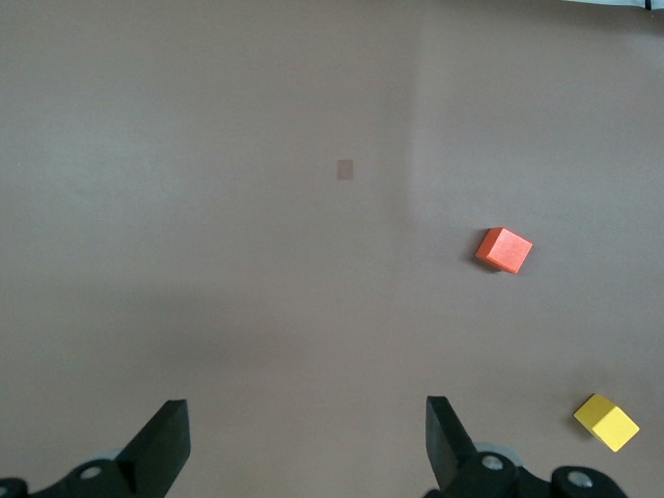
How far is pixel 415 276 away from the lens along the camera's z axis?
60.1 centimetres

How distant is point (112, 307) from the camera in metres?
0.604

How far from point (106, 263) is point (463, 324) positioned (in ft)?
1.788

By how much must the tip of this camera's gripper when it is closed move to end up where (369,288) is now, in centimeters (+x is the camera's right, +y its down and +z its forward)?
(6.2, -0.9, 43.8)

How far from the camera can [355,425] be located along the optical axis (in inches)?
24.10

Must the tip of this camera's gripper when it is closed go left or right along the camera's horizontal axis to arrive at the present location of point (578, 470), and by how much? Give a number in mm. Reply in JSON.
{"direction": "right", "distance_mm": 70}

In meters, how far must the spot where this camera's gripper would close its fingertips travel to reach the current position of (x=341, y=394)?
0.471

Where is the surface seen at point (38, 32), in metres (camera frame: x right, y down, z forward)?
(-0.433, -0.323, 0.584)

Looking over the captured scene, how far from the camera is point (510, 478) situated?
0.099 m

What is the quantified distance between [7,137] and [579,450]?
3.233 feet

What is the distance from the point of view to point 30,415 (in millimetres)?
612

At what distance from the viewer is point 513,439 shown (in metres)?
0.613

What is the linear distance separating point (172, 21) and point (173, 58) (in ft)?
0.176

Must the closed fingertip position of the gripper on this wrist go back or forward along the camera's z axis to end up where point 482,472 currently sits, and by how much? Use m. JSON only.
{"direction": "back", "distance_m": 0.064}

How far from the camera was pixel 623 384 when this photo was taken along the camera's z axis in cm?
60.9

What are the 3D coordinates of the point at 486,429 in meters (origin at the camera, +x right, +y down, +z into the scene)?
(0.231, 0.269, 0.613)

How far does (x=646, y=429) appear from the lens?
612 mm

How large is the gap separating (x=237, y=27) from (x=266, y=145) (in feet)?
0.580

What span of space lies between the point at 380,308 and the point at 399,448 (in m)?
0.220

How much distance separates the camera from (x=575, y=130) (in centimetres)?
59.0

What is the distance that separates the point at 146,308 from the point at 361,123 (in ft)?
1.389

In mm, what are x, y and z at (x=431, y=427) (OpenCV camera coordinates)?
(35, 64, 146)
